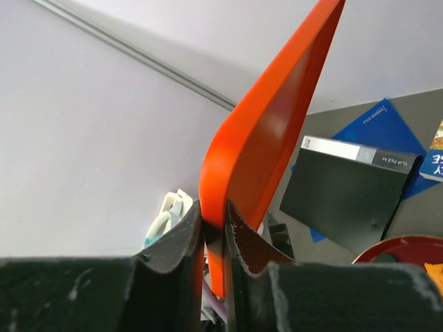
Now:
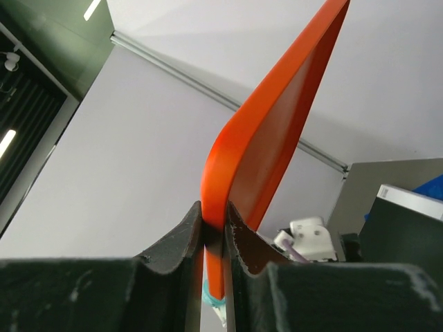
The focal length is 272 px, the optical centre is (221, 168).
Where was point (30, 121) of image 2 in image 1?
out of view
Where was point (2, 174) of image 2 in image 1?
out of view
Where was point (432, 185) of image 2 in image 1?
[347, 131]
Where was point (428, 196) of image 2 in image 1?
[344, 141]
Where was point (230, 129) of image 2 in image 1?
moved
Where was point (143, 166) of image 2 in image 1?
[47, 135]
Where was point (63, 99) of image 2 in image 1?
out of view
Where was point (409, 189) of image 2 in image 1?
[328, 136]
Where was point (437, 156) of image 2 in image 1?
[349, 104]
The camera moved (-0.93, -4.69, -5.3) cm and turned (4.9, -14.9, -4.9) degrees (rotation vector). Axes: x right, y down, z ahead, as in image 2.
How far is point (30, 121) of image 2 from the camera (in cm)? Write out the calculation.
Match in image 1: out of view, so can't triangulate
Estimated depth ≈ 297.8 cm
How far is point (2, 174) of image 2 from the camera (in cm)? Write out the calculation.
Match in image 1: out of view, so can't triangulate
Estimated depth ≈ 294.6 cm
